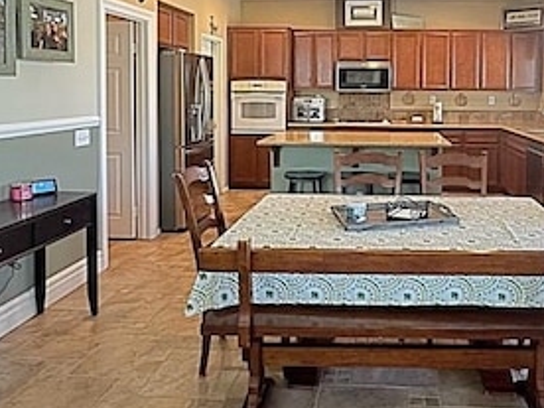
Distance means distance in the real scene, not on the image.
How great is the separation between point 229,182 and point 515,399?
21.3ft

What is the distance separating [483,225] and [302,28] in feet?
22.2

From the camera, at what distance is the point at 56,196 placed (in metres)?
4.19

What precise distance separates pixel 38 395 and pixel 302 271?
1.50m

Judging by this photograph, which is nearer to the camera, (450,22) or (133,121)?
(133,121)

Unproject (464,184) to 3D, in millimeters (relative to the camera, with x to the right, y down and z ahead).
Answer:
(1112, -113, 3947)

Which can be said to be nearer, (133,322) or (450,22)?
(133,322)

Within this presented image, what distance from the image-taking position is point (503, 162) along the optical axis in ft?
27.6

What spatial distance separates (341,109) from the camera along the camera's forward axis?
376 inches

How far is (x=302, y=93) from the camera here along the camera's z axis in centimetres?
949

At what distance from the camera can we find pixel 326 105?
9.49 m

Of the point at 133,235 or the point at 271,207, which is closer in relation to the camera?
the point at 271,207

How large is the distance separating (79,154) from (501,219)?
2965 millimetres

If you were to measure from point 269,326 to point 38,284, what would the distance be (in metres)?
2.22

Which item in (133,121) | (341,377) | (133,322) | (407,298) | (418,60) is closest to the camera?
(407,298)

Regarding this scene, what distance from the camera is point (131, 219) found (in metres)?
6.56

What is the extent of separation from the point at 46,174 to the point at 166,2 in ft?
8.75

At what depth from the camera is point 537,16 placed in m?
8.51

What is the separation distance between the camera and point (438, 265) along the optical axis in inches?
98.0

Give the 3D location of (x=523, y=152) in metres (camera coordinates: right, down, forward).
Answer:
(2.87, -0.57, 7.67)

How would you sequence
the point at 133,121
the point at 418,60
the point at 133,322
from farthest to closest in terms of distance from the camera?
the point at 418,60
the point at 133,121
the point at 133,322

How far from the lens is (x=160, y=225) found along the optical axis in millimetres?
6759

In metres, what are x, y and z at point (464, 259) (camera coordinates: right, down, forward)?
(0.69, 0.20, 2.48)
